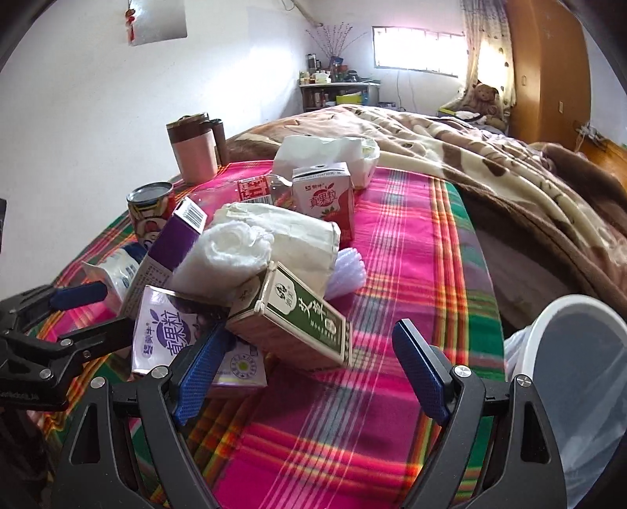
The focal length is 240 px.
* **the surface at <325, 209> distance from viewpoint:** 212 mm
* **camera-to-surface at <231, 382> distance:** 104 mm
* **estimated 3D distance, the surface at <310, 257> to the surface at <249, 65>:** 1960 mm
